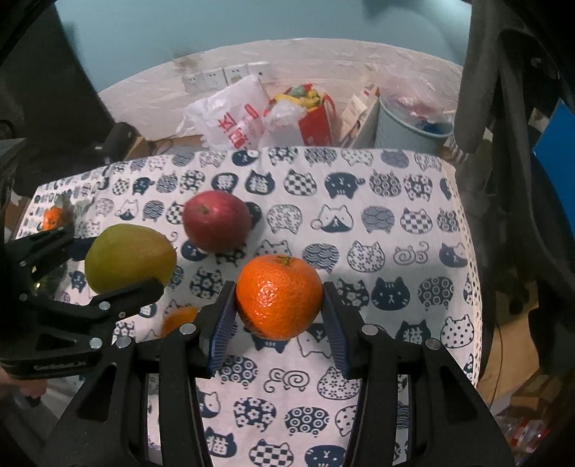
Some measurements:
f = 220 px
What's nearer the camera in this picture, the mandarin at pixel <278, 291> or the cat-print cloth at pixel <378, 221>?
mandarin
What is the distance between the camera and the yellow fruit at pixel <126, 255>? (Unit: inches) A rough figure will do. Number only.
5
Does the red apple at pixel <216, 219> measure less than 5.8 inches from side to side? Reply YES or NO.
YES
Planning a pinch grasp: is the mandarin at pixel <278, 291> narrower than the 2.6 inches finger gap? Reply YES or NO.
YES
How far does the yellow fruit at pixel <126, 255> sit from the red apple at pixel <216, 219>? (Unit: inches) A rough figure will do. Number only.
4
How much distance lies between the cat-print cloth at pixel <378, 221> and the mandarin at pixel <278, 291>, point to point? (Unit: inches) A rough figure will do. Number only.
7
